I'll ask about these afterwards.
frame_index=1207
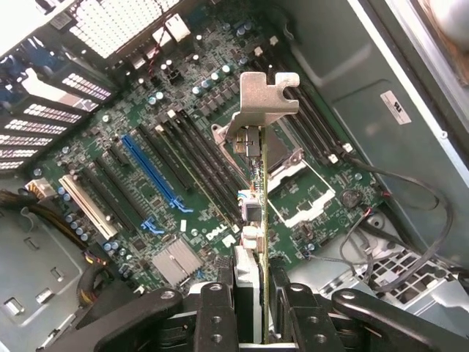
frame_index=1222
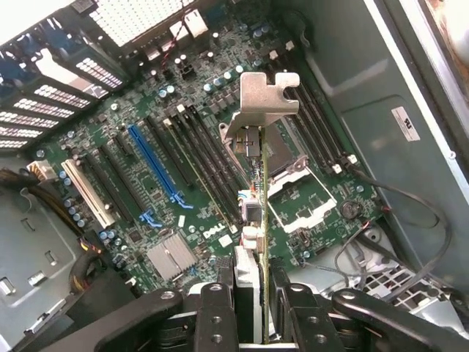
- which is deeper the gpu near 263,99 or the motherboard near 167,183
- The motherboard, it's more distant.
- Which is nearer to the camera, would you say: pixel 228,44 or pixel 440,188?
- That's pixel 440,188.
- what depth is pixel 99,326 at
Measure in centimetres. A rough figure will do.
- Close to 8 centimeters.
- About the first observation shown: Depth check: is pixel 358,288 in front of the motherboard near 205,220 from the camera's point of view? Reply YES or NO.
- YES
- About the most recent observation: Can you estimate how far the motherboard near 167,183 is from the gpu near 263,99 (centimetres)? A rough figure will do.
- Estimated: 23 centimeters.
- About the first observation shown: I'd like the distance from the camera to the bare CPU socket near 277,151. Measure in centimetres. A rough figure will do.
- It's roughly 33 centimeters from the lens.
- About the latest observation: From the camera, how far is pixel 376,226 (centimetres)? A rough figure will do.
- Close to 36 centimeters.
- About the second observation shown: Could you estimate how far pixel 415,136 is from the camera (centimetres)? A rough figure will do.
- Looks like 23 centimeters.
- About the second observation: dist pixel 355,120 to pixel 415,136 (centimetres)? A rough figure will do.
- Roughly 8 centimeters.
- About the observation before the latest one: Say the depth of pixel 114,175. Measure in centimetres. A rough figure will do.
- The camera is 33 centimeters from pixel 114,175.
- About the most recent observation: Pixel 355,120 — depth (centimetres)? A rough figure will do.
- Looks like 30 centimeters.
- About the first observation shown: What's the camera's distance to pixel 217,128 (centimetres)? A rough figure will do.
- The depth is 33 centimeters.
